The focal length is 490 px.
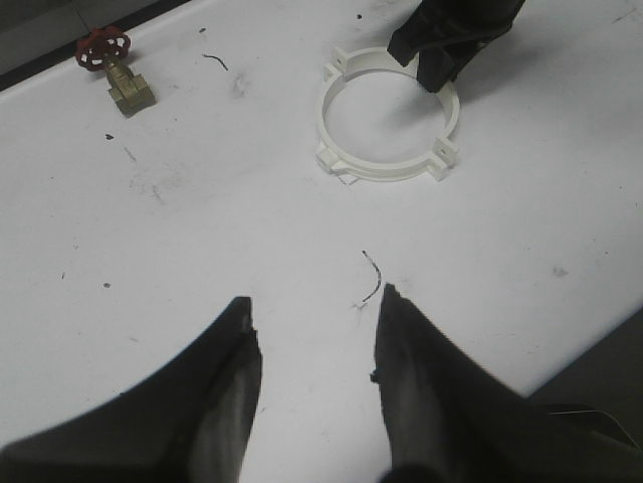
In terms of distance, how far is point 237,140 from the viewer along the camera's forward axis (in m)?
0.444

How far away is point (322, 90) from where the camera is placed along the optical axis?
0.439 m

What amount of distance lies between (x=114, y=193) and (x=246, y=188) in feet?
0.376

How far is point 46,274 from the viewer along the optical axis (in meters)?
0.397

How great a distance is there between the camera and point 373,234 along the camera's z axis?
397mm

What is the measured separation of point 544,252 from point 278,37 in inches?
12.53

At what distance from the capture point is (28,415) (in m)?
0.351

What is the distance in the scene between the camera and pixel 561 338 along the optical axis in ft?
1.164

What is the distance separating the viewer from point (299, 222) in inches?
15.95

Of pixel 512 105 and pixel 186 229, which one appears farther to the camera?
pixel 512 105

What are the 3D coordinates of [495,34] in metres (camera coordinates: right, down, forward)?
(0.133, -0.142, 0.382)

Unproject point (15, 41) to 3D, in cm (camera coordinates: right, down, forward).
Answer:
(-28.8, -16.6, 46.5)

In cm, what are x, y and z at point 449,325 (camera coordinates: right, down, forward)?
(9.3, 7.8, 36.3)

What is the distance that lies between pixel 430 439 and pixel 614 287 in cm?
34.8

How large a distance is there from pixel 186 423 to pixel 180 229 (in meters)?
0.355

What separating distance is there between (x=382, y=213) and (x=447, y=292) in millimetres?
81

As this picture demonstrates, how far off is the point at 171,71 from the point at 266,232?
201 millimetres

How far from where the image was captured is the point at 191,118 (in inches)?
18.00

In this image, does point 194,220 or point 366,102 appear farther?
point 366,102

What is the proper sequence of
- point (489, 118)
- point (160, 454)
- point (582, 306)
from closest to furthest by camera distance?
point (160, 454), point (582, 306), point (489, 118)

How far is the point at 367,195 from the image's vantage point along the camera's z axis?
41.3 cm

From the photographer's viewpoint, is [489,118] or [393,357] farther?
[489,118]

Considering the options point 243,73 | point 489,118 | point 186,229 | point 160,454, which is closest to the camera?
point 160,454
